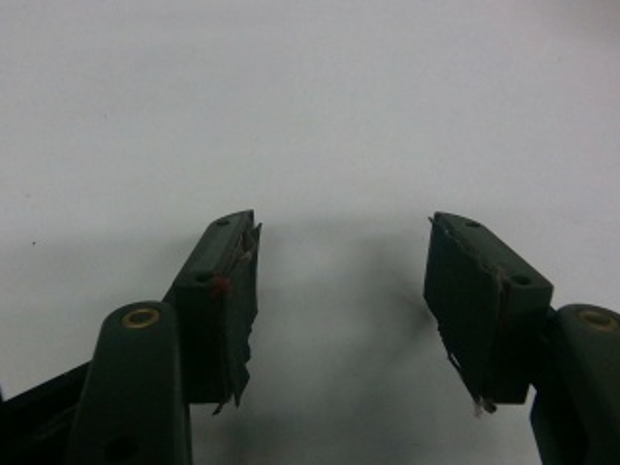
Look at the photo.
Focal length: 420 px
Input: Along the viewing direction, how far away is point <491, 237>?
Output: 8.3 cm.
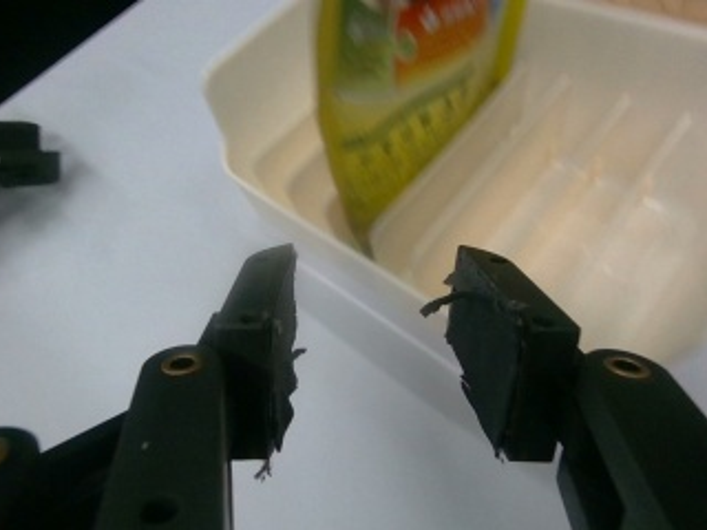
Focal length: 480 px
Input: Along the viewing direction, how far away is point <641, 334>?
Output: 23.2 cm.
